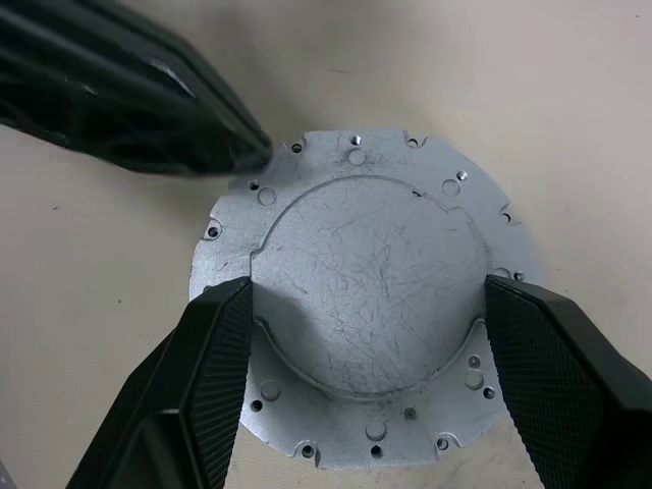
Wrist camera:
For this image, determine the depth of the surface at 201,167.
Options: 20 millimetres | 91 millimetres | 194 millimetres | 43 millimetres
91 millimetres

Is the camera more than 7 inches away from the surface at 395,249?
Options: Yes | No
No

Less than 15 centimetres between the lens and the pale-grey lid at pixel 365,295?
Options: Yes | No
Yes

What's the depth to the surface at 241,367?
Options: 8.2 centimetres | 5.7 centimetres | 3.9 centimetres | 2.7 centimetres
8.2 centimetres

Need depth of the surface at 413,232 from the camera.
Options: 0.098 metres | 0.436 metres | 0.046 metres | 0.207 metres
0.098 metres

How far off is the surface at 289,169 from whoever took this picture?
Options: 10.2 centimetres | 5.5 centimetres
10.2 centimetres

